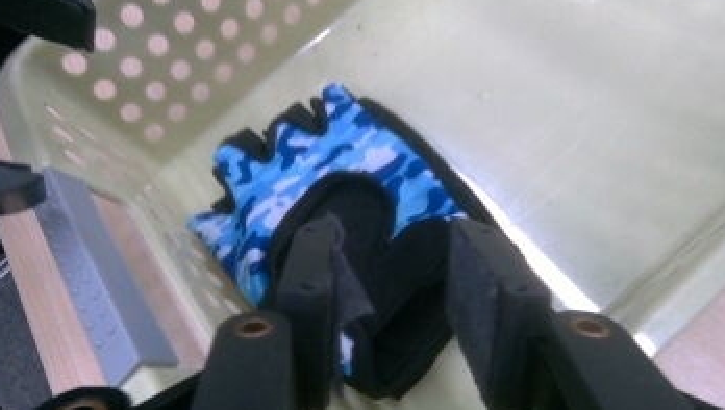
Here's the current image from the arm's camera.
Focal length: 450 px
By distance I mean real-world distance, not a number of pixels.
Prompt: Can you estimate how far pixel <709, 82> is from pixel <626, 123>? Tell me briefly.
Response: roughly 3.3 cm

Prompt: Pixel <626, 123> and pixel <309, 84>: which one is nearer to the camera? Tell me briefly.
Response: That would be pixel <626, 123>.

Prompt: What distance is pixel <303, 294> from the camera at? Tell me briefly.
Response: Looks like 7.1 cm.

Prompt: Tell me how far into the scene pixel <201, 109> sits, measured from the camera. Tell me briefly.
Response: I'd say 23.0 cm.

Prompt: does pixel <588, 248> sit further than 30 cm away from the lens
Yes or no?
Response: No.

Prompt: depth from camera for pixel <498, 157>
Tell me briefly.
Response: Looks like 18.7 cm.

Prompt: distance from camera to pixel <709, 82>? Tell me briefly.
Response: That's 17.6 cm.

